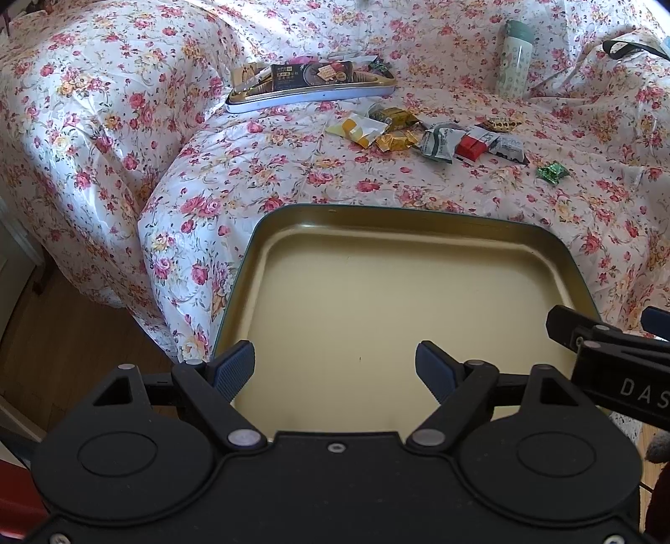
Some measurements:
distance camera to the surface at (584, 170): 34.7 cm
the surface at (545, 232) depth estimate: 26.9 cm
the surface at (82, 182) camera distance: 27.9 cm
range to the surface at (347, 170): 34.9 cm
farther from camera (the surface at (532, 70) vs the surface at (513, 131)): the surface at (532, 70)
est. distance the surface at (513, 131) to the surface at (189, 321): 54.0 cm
